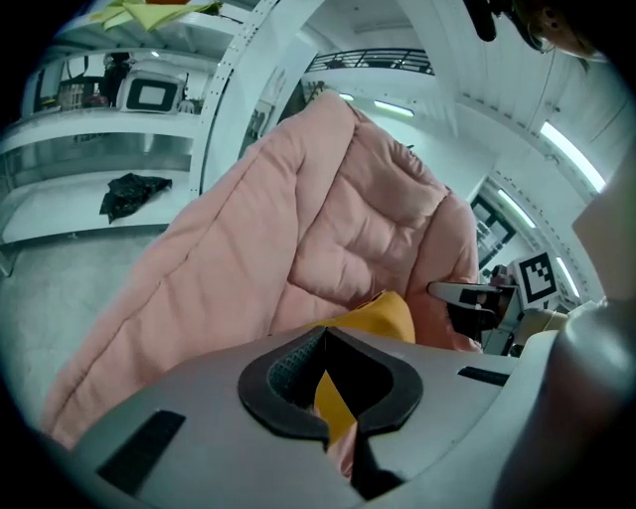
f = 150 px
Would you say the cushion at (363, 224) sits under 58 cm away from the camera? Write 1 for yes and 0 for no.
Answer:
1
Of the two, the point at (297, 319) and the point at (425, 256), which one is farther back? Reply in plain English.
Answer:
Between the point at (297, 319) and the point at (425, 256), the object deeper in the scene is the point at (425, 256).
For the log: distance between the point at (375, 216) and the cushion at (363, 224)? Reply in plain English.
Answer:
A straight line from the point at (375, 216) to the cushion at (363, 224) would be 5 cm long.
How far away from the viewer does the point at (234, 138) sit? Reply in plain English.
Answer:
The point at (234, 138) appears at a camera distance of 76 cm.
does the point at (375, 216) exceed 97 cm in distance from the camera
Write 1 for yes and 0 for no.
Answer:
0
